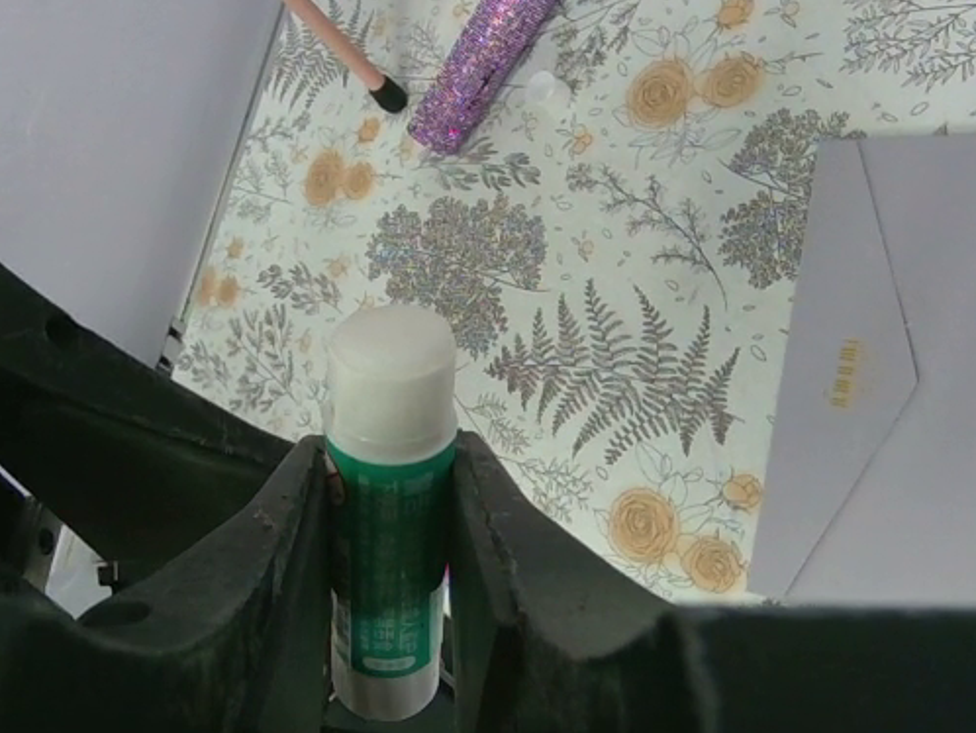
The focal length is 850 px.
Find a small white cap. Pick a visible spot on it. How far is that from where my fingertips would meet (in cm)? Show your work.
Where the fingertips would meet: pixel (389, 451), depth ≈ 14.9 cm
Small white cap: pixel (389, 410), depth ≈ 11.2 cm
Ahead = object depth - fingertip depth = 11.2 - 14.9 = -3.7 cm
Right of the fingertips ≈ 0.0 cm
Down from the fingertips ≈ -1.0 cm
Straight-line distance = √(ahead² + right² + down²) = √((-3.7)² + 0.0² + (-1.0)²) = 3.8 cm
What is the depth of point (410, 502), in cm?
12.1
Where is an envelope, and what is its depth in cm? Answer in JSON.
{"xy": [926, 381], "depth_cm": 36.4}
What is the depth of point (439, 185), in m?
0.578
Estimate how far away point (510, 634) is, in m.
0.069
